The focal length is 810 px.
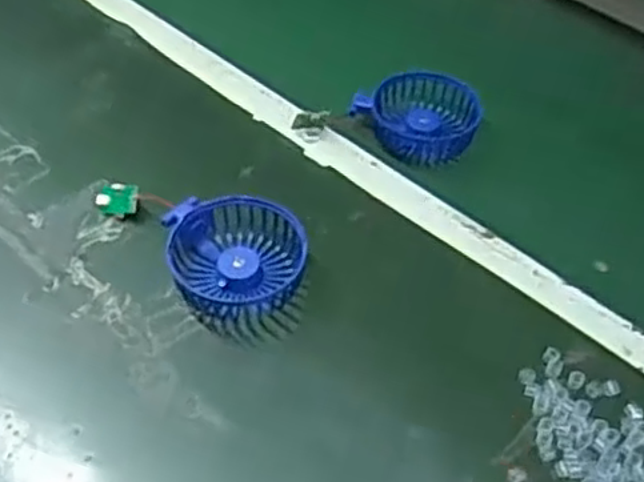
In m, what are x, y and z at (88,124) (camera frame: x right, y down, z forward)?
(-0.182, -0.091, 0.637)

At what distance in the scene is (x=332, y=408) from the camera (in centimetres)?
49.0

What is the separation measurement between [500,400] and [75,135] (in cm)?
37.6

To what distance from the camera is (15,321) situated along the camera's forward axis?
1.689 feet

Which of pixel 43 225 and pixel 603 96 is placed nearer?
pixel 43 225

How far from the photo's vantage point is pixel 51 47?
2.254ft

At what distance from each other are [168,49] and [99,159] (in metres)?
0.13

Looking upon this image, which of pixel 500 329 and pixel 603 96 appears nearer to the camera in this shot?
pixel 500 329

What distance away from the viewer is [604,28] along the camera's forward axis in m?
0.85

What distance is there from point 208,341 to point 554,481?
0.731 ft

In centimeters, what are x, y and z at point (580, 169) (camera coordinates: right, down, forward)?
(26.0, -7.1, 81.7)

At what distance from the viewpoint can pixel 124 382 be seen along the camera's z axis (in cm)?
49.0

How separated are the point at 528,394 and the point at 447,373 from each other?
50 millimetres

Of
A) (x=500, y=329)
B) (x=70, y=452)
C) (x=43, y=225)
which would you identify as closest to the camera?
(x=70, y=452)

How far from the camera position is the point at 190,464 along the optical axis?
46.8 centimetres

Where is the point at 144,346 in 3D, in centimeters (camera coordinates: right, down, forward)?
(-11.1, 6.7, 50.7)

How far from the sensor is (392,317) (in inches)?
20.45

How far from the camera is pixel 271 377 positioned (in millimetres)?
499

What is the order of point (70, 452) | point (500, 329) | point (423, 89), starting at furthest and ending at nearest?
point (423, 89)
point (500, 329)
point (70, 452)

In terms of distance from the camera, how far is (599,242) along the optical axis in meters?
0.78

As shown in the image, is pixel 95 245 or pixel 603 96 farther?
pixel 603 96

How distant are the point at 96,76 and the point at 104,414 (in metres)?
0.31

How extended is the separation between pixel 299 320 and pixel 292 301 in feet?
0.04
